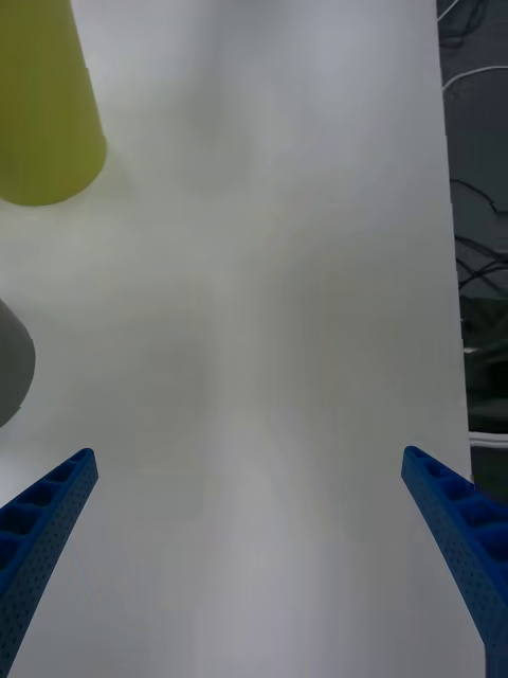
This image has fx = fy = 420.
From the lens, the surface at (131, 150) is about 20.9 inches away.
The range from the camera to the surface at (142, 268) is 18.6 inches.
The scene depth at the surface at (483, 307) is 40.6 inches.
